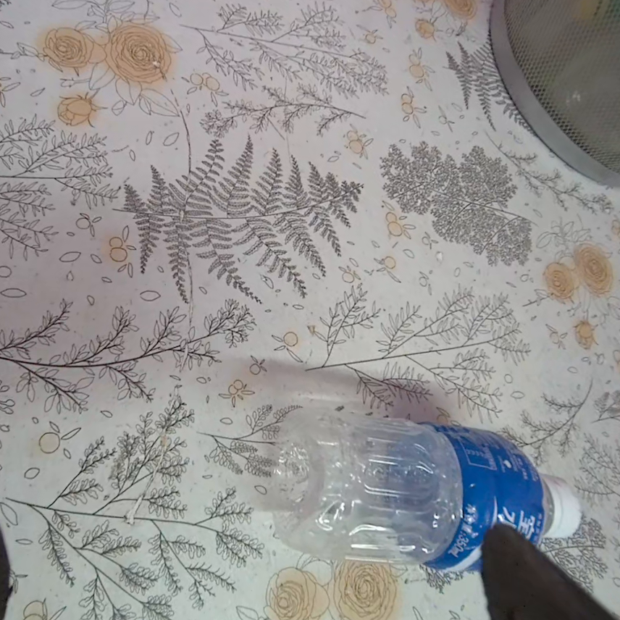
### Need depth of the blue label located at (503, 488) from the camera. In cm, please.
I'd say 22.0cm.

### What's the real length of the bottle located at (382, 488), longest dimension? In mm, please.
Approximately 164mm.

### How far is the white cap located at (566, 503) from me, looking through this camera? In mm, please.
Estimated at 252mm.

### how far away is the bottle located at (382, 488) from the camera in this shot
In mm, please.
214mm or so.

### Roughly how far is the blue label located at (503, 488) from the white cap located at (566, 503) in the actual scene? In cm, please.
I'd say 6.3cm.

